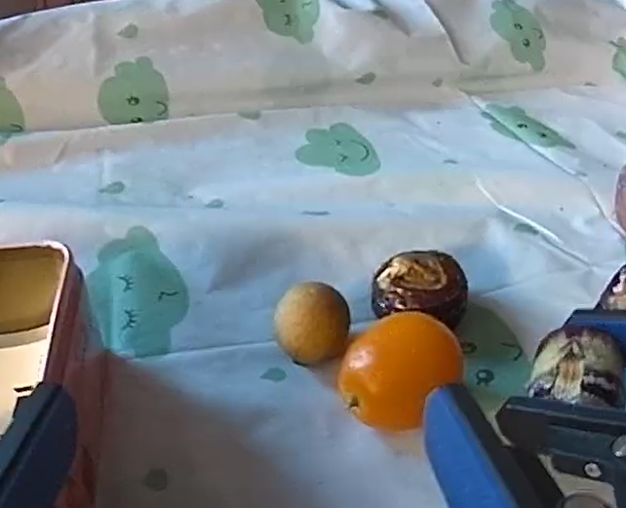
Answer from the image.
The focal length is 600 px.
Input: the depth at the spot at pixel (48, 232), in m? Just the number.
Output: 0.251
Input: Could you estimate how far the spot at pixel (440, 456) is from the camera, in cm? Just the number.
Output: 10.9
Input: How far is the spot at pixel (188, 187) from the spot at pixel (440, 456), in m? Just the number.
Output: 0.216
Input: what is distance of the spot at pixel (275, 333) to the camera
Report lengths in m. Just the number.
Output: 0.199
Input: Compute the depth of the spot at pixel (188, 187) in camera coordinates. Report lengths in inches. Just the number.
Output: 11.5
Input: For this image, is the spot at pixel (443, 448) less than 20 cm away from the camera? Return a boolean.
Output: true
